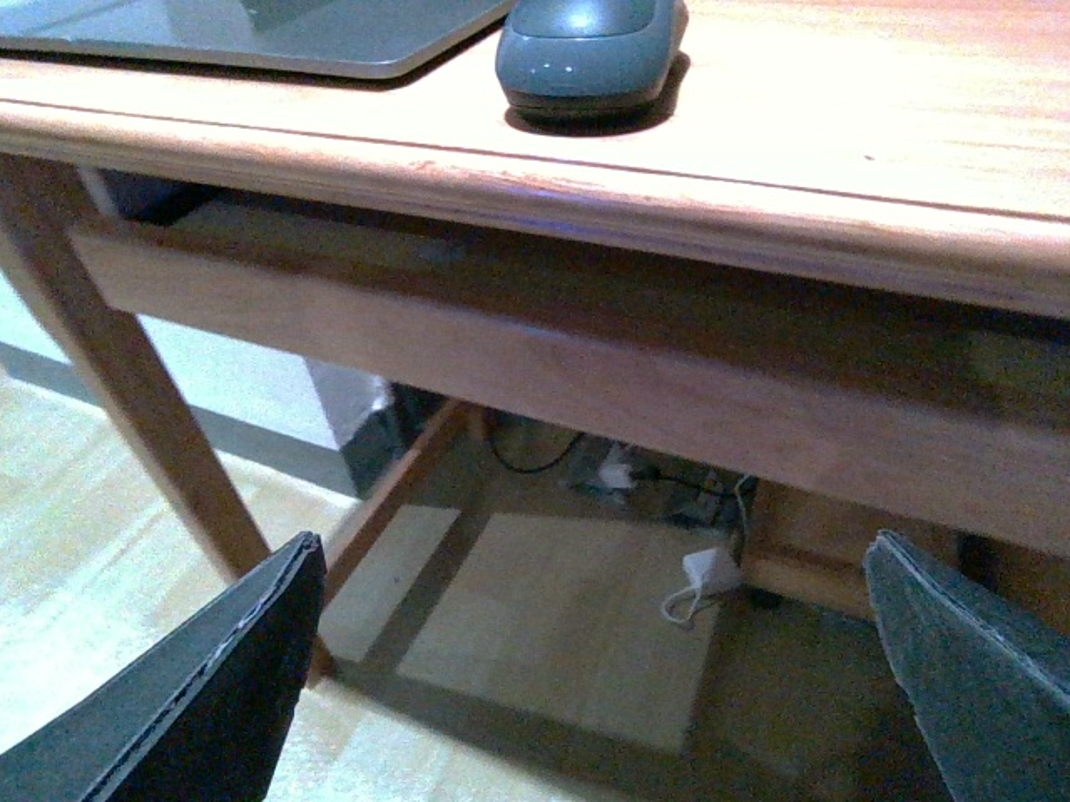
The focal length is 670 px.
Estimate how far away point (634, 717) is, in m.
0.814
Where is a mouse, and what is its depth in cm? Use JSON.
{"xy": [580, 59], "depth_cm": 21.0}
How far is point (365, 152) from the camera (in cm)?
22.5
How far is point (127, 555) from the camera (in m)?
1.008
